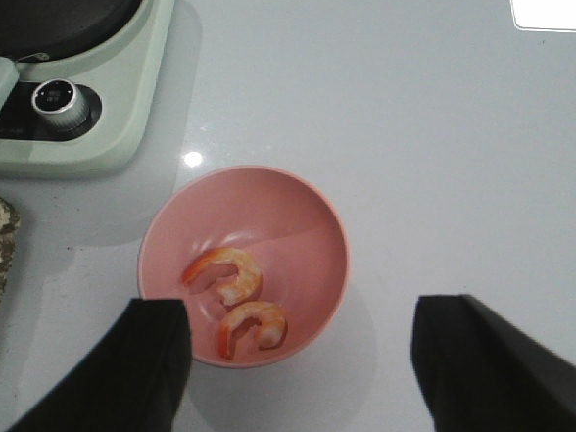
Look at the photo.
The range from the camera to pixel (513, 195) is 38.3 cm.
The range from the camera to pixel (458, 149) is 40.1 cm.
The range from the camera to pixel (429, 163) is 39.7 cm.
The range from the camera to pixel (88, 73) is 37.2 cm.
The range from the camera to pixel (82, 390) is 8.3 cm.
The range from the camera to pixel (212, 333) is 33.0 cm.
